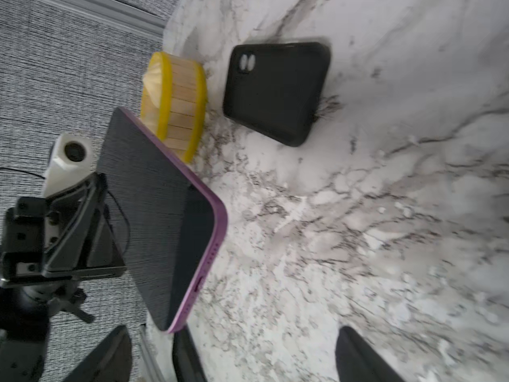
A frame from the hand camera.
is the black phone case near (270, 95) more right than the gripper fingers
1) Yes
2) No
1) Yes
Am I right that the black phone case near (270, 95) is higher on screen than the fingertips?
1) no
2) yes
2) yes
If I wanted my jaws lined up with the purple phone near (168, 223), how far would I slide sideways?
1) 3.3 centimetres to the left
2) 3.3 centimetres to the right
1) 3.3 centimetres to the left
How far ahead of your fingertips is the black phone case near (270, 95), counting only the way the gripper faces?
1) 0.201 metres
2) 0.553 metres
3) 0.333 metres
1) 0.201 metres
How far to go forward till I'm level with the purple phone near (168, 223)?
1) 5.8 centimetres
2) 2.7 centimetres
1) 5.8 centimetres
